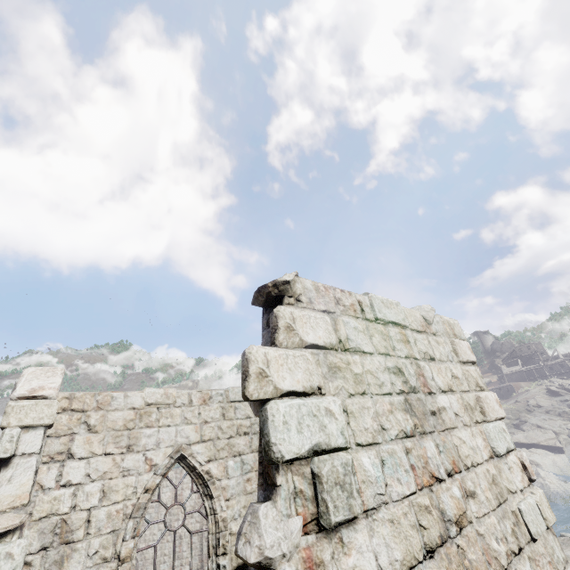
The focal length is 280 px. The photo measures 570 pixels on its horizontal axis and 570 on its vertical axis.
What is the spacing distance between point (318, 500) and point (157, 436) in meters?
5.70

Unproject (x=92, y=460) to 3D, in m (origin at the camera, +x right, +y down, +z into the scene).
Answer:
(-3.71, 3.37, 5.48)

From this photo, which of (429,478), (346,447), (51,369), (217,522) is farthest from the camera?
(217,522)

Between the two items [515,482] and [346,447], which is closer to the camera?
[346,447]

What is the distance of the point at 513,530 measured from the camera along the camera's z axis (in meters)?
3.20

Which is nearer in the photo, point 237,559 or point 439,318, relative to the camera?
point 439,318

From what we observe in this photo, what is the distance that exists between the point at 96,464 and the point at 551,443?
180 ft

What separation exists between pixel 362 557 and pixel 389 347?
1.97 meters

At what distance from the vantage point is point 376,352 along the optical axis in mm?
3180

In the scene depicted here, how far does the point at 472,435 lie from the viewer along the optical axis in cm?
362

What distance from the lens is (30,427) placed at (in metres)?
4.12

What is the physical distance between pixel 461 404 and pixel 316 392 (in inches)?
105

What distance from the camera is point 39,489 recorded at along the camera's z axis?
4.90 metres

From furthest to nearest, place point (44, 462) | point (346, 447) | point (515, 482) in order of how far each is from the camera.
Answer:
point (44, 462), point (515, 482), point (346, 447)

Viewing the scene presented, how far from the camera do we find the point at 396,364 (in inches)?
131

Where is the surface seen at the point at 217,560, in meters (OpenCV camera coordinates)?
(-1.41, 5.77, 5.96)

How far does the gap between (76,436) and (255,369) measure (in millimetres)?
5654

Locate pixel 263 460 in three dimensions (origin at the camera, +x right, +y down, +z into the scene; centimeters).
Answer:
(-16, 133, 215)

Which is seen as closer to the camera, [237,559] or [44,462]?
[44,462]

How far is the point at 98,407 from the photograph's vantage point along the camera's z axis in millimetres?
5918

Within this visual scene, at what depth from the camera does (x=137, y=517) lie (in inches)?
216

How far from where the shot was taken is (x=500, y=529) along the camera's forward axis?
3051mm

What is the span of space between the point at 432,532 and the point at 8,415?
211 inches
